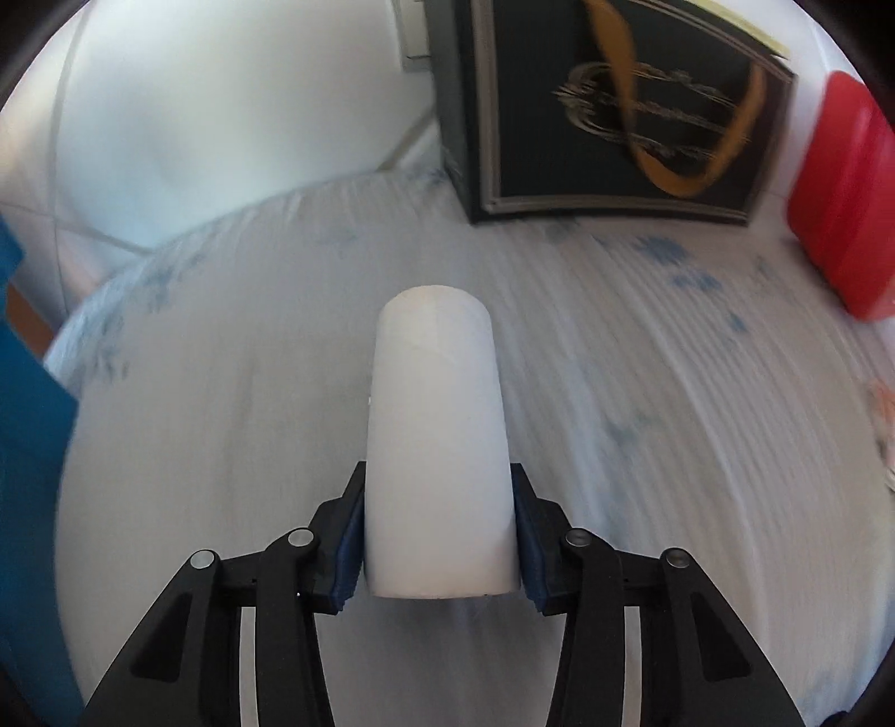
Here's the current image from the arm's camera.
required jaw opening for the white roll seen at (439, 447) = 4 centimetres
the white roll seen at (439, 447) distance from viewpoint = 10 centimetres
